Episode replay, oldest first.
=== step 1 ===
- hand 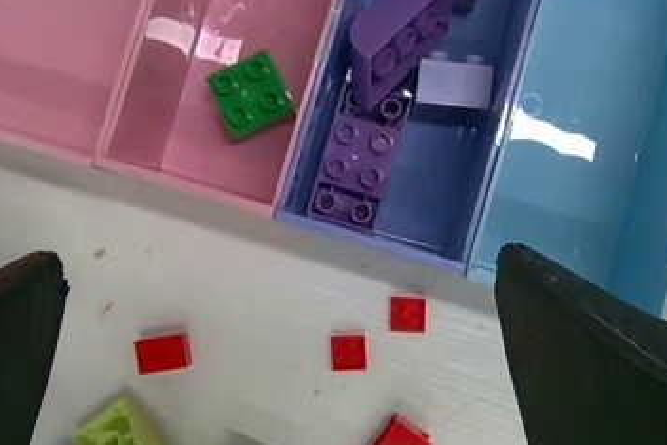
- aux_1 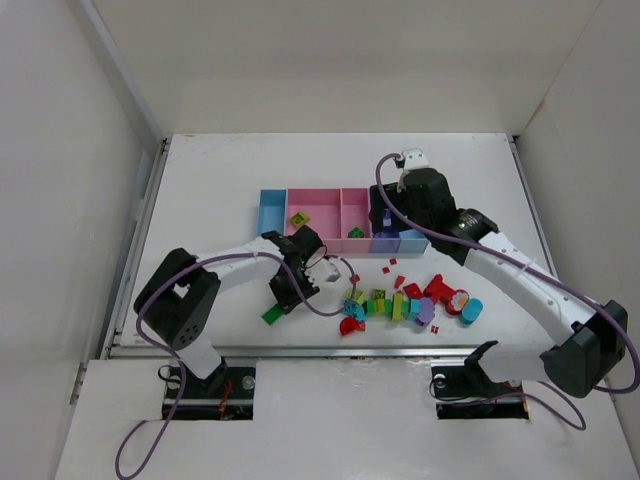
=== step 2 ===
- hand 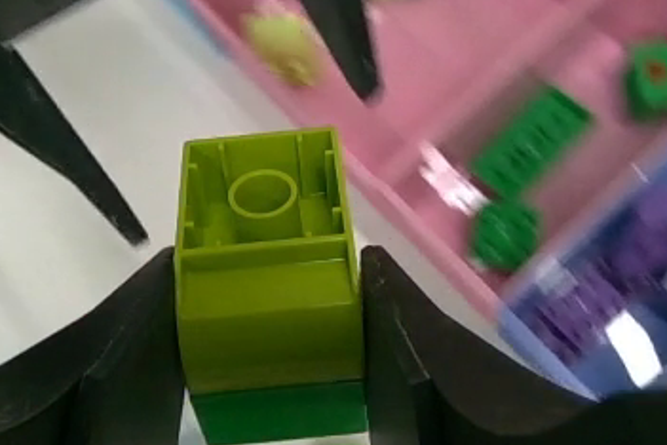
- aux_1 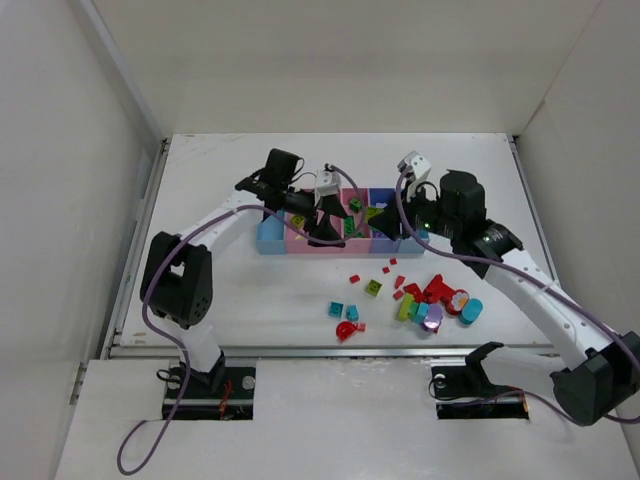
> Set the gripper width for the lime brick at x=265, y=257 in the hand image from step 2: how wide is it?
Probably around 1.2 inches.
